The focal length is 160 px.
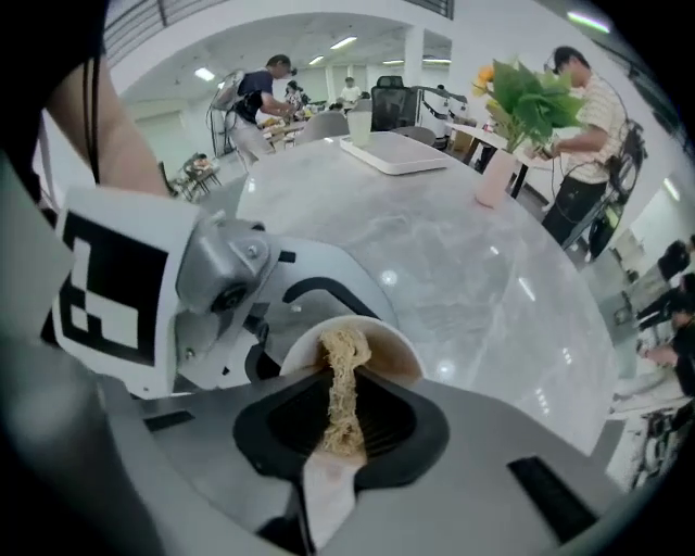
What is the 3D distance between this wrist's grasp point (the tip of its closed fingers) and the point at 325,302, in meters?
0.099

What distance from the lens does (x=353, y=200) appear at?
297mm

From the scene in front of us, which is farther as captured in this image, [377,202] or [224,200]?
[224,200]

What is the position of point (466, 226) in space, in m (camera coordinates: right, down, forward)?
(0.209, -0.100, 0.243)

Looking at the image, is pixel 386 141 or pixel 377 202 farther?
pixel 386 141

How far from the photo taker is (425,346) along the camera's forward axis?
0.161 meters

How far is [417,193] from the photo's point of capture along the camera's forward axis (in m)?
0.296

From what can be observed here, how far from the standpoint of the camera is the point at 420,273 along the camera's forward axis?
0.206m

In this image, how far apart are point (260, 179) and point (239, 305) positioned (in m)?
0.503

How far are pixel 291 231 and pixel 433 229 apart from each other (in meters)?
0.239

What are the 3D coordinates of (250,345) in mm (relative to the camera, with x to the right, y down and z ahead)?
(-55, 36, 82)

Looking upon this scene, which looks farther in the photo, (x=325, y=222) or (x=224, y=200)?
(x=224, y=200)

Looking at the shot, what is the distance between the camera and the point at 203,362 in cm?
7.0

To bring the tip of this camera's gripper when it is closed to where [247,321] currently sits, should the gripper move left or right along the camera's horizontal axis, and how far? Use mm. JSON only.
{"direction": "left", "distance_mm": 51}

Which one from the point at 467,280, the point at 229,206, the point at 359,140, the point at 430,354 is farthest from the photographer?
the point at 229,206

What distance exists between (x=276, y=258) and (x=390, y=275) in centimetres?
15.7

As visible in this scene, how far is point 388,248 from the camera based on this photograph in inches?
9.09

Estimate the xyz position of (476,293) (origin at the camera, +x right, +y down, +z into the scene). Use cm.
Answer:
(16.9, 1.4, 18.3)

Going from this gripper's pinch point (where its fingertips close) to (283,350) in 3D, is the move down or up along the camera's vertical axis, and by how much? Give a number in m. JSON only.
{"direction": "down", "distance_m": 0.024}

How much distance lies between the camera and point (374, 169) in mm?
360

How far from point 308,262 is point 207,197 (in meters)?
3.741

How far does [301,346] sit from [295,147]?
2.480ft

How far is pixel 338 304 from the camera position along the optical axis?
196mm

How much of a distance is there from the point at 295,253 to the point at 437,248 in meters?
0.214

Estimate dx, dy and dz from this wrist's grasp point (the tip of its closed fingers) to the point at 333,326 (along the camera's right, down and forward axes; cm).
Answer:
(-0.2, -2.4, 0.1)

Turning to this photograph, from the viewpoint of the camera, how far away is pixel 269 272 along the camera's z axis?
0.261 ft

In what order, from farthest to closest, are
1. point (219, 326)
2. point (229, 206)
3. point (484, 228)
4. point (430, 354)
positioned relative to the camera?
point (229, 206) → point (484, 228) → point (430, 354) → point (219, 326)
